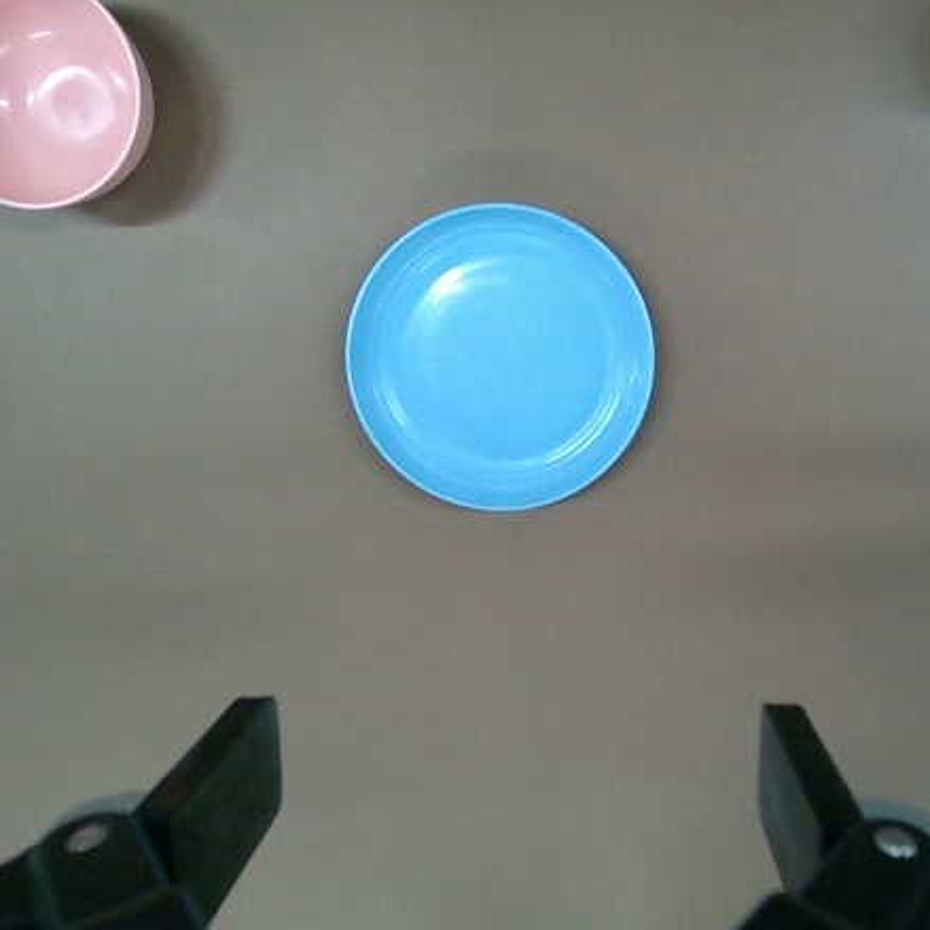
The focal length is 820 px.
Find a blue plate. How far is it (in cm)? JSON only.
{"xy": [498, 342], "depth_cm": 54.9}
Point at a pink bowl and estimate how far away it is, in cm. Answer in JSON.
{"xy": [28, 81], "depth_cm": 50.9}
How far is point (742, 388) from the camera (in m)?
0.56
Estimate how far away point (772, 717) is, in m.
0.14
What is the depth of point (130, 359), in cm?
55.5
